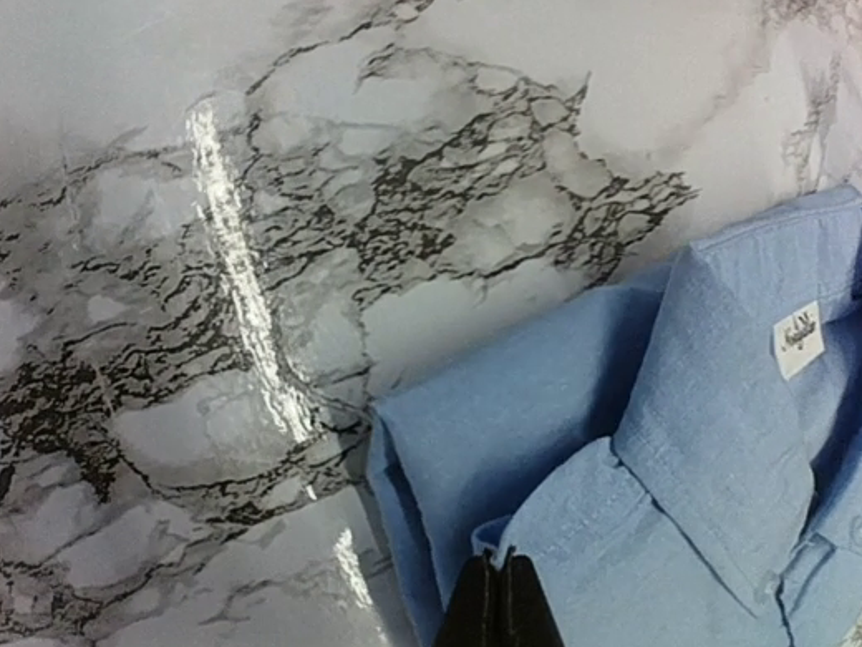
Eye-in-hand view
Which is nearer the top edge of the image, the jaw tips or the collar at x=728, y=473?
The collar at x=728, y=473.
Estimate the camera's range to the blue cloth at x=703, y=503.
13.1 cm.
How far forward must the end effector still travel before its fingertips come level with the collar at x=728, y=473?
4.0 cm.
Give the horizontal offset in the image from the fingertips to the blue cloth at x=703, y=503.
5.3 cm right.
